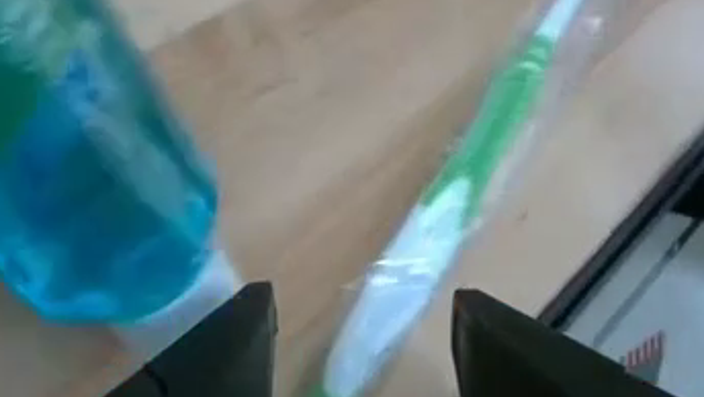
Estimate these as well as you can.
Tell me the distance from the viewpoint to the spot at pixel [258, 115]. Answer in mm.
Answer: about 131 millimetres
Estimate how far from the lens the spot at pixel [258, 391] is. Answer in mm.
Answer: about 88 millimetres
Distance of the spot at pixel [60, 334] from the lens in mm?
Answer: about 112 millimetres
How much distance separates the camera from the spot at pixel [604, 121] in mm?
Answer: about 231 millimetres
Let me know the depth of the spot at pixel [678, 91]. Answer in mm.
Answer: about 267 millimetres
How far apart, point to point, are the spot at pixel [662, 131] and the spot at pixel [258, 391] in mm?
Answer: about 227 millimetres
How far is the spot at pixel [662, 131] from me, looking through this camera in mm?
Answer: about 265 millimetres
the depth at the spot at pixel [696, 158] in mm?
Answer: about 296 millimetres
